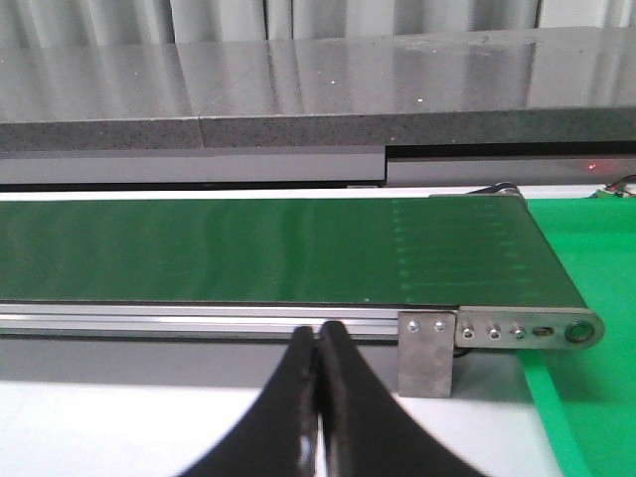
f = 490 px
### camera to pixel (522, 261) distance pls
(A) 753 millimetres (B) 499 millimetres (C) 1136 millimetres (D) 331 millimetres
D

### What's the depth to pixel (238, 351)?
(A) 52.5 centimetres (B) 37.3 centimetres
B

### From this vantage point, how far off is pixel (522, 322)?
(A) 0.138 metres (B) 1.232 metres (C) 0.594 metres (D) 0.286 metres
D

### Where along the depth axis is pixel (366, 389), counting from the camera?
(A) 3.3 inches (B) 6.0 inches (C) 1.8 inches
A

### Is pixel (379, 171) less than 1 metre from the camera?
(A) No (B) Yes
B

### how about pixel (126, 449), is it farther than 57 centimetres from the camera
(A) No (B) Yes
A

